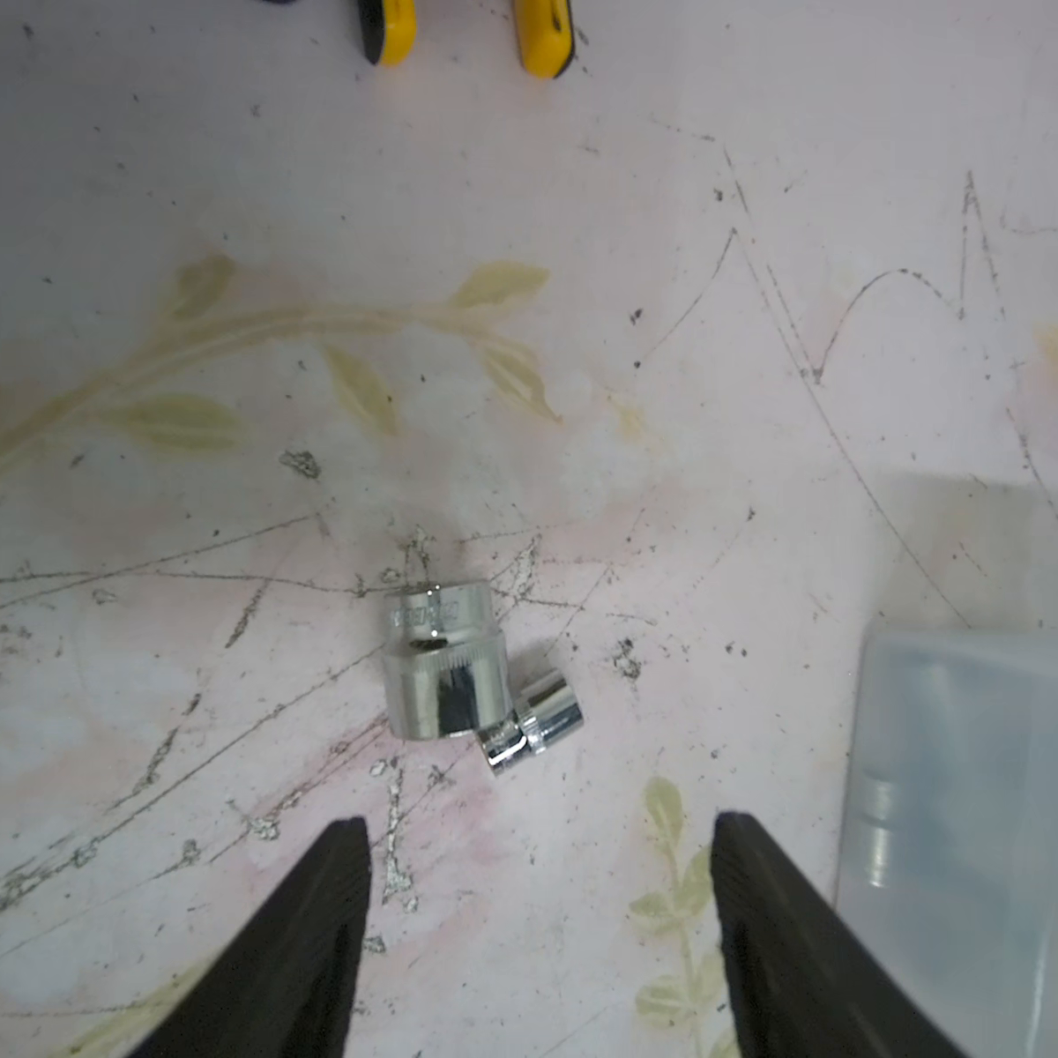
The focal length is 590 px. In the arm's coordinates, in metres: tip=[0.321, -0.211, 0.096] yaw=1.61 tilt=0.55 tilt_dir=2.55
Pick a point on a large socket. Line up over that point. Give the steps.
Large socket: at (433, 674)
Spot straight below the gripper: (472, 739)
Error right in the picture ≈ -0.008 m
Error up in the picture ≈ 0.014 m
Picture right, in the arm's axes = (cos(yaw), sin(yaw)) = (cos(1.61), sin(1.61)) = (-0.039, 0.999)
Picture up, in the arm's axes = (-sin(yaw), cos(yaw)) = (-0.999, -0.039)
Move = error right × picture right + error up × picture up = -0.008 × (-0.039, 0.999) + 0.014 × (-0.999, -0.039) = (-0.014, -0.009) m
Target = tip + move = (0.321, -0.211) + (-0.014, -0.009) = (0.307, -0.220) m
Length of the move = √((-0.014)² + (-0.009)²) = 0.017 m
Lined up to begin with (within 0.02 m)? 0.017 < 0.02, so yes
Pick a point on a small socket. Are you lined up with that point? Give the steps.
Small socket: at (535, 723)
Spot straight below the gripper: (472, 739)
Error right in the picture ≈ 0.022 m
Error up in the picture ≈ -0.005 m, after correcting for the viewing angle (in raw pixels, the point is above the landing spot)
Picture right, in the arm's axes = (cos(yaw), sin(yaw)) = (cos(1.61), sin(1.61)) = (-0.039, 0.999)
Picture up, in the arm's axes = (-sin(yaw), cos(yaw)) = (-0.999, -0.039)
Move = error right × picture right + error up × picture up = 0.022 × (-0.039, 0.999) + (-0.005) × (-0.999, -0.039) = (0.004, 0.022) m
Target = tip + move = (0.321, -0.211) + (0.004, 0.022) = (0.325, -0.189) m
Length of the move = √(0.004² + 0.022²) = 0.022 m
Lined up (within 0.02 m)? 0.022 ≥ 0.02, so no
